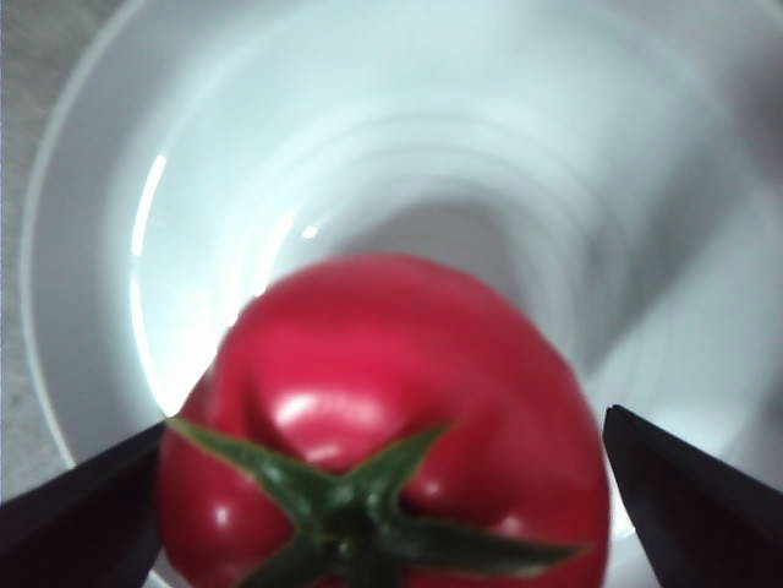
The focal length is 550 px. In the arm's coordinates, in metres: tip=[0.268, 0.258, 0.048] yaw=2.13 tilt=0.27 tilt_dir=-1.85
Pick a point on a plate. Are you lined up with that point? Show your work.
Plate: at (580, 156)
Going straight down, the gripper lands at: (405, 425)
Error right in the picture ≈ 0.035 m
Error up in the picture ≈ 0.060 m
Picture right, in the arm's axes = (cos(yaw), sin(yaw)) = (cos(2.13), sin(2.13)) = (-0.531, 0.848)
Picture up, in the arm's axes = (-sin(yaw), cos(yaw)) = (-0.848, -0.531)
Move = error right * picture right + error up * picture up = 0.035 * (-0.531, 0.848) + 0.060 * (-0.848, -0.531) = (-0.069, -0.002) m
Goal = tip + move = (0.268, 0.258) + (-0.069, -0.002) = (0.199, 0.256) m
Distance to move = sqrt((-0.069)^2 + (-0.002)^2) = 0.069 m
Lined up (within 0.02 m)? 0.069 >= 0.02, so no
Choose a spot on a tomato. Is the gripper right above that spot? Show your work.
Tomato: at (384, 366)
Going straight down, the gripper lands at: (405, 425)
Error right in the picture ≈ 0.004 m
Error up in the picture ≈ 0.028 m
Picture right, in the arm's axes = (cos(yaw), sin(yaw)) = (cos(2.13), sin(2.13)) = (-0.531, 0.848)
Picture up, in the arm's axes = (-sin(yaw), cos(yaw)) = (-0.848, -0.531)
Move = error right * picture right + error up * picture up = 0.004 * (-0.531, 0.848) + 0.028 * (-0.848, -0.531) = (-0.026, -0.011) m
Goal = tip + move = (0.268, 0.258) + (-0.026, -0.011) = (0.242, 0.247) m
Distance to move = sqrt((-0.026)^2 + (-0.011)^2) = 0.028 m
Lined up (within 0.02 m)? 0.028 >= 0.02, so no
